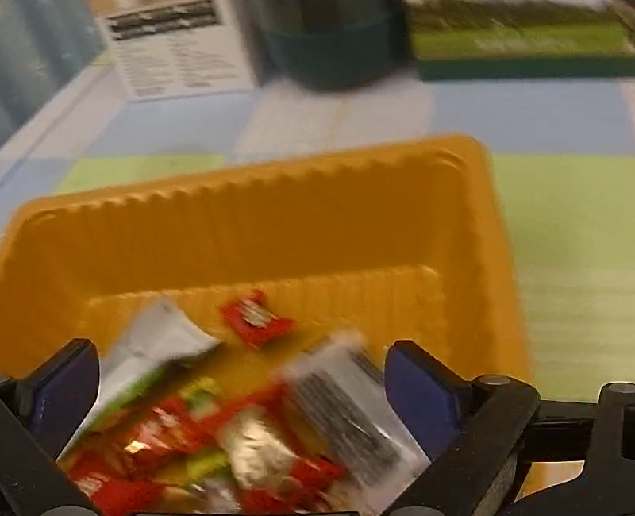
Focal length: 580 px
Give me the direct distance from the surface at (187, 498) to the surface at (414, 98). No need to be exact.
326 mm.
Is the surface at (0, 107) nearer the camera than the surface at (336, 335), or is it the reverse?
The surface at (336, 335).
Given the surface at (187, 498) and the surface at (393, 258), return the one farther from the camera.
The surface at (393, 258).
